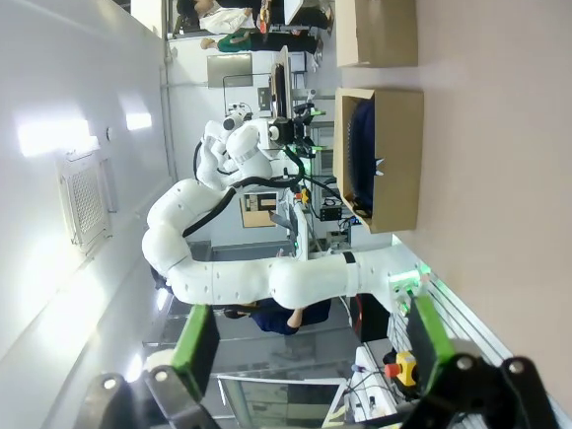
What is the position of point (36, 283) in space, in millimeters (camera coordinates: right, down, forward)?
(-1646, 457, 1909)

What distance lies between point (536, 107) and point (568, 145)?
0.187ft

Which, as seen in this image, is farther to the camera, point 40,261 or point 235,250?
point 235,250

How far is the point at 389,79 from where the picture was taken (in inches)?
25.22

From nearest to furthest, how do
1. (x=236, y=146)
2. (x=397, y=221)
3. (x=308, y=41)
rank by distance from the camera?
(x=397, y=221) → (x=236, y=146) → (x=308, y=41)

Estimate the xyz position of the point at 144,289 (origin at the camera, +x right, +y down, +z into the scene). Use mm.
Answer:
(-1725, 912, 4018)

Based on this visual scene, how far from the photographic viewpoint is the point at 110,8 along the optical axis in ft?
10.12

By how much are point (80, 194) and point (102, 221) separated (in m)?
0.46

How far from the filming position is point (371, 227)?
58.5cm

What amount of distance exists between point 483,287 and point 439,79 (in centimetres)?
30.1

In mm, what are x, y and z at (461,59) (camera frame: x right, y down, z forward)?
(231, -205, 399)

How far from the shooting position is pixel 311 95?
215.1 cm

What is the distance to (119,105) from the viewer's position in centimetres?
356.5

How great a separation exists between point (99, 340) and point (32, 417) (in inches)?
45.52

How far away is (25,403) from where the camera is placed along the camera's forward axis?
1.52 metres

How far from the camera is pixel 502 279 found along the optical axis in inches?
14.35

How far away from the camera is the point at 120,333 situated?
124.75 inches

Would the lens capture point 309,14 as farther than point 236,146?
Yes

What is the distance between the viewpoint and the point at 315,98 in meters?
2.21

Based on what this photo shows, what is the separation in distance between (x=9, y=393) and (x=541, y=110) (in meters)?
2.44

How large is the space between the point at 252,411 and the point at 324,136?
1752 mm

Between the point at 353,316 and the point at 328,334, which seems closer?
the point at 353,316

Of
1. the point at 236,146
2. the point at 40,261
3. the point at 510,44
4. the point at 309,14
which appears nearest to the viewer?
the point at 510,44
